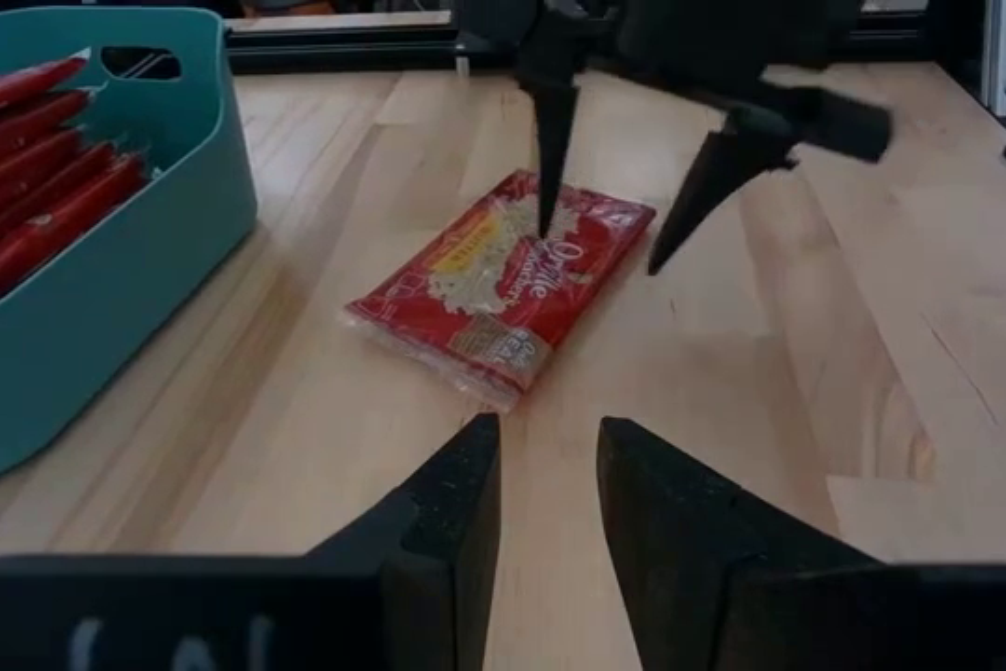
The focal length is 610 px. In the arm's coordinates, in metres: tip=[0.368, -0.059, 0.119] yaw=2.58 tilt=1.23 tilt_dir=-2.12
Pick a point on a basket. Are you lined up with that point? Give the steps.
Basket: at (8, 364)
Where the gripper would land, going straight down: below the picture
Error right in the picture ~ -0.209 m
Error up in the picture ~ 0.103 m
Picture right, in the arm's axes = (cos(yaw), sin(yaw)) = (cos(2.58), sin(2.58)) = (-0.846, 0.533)
Picture up, in the arm's axes = (-sin(yaw), cos(yaw)) = (-0.533, -0.846)
Move = error right * picture right + error up * picture up = -0.209 * (-0.846, 0.533) + 0.103 * (-0.533, -0.846) = (0.122, -0.199) m
Goal = tip + move = (0.368, -0.059) + (0.122, -0.199) = (0.490, -0.258) m
Length of the move = sqrt(0.122**2 + (-0.199)**2) = 0.233 m
Lined up (within 0.02 m)? 0.233 >= 0.02, so no
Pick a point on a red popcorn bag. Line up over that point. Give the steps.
Red popcorn bag: at (481, 306)
Where the gripper would land, going straight down: below the picture
Error right in the picture ~ -0.026 m
Error up in the picture ~ 0.173 m
Picture right, in the arm's axes = (cos(yaw), sin(yaw)) = (cos(2.58), sin(2.58)) = (-0.846, 0.533)
Picture up, in the arm's axes = (-sin(yaw), cos(yaw)) = (-0.533, -0.846)
Move = error right * picture right + error up * picture up = -0.026 * (-0.846, 0.533) + 0.173 * (-0.533, -0.846) = (-0.070, -0.160) m
Goal = tip + move = (0.368, -0.059) + (-0.070, -0.160) = (0.298, -0.219) m
Length of the move = sqrt((-0.070)**2 + (-0.160)**2) = 0.175 m
Lined up before moving (within 0.02 m)? 0.175 >= 0.02, so no
